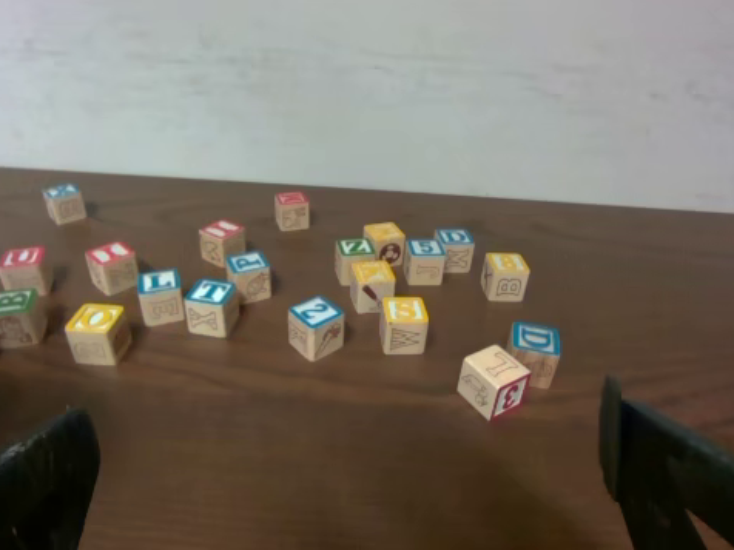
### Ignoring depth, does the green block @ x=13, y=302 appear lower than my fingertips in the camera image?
No

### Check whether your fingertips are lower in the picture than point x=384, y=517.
No

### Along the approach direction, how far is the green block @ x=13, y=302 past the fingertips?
9.1 inches

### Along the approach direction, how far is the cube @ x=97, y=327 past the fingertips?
8.2 inches

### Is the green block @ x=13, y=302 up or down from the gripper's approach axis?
Down

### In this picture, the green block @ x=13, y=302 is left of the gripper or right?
Left

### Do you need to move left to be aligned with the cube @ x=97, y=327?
Yes

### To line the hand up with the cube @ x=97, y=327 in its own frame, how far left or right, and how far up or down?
Left by 6.4 inches and down by 3.9 inches

